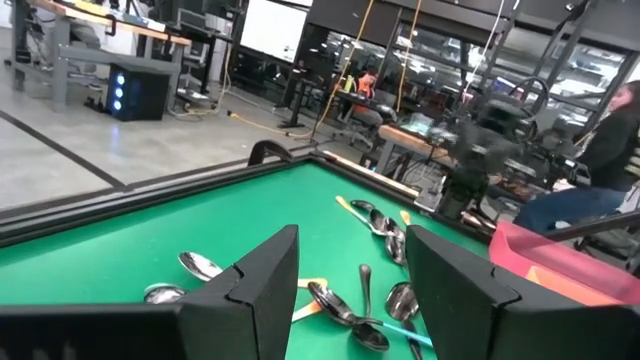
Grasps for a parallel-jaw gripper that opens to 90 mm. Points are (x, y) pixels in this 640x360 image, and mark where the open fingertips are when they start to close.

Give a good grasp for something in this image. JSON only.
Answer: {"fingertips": [[165, 266], [226, 274]]}

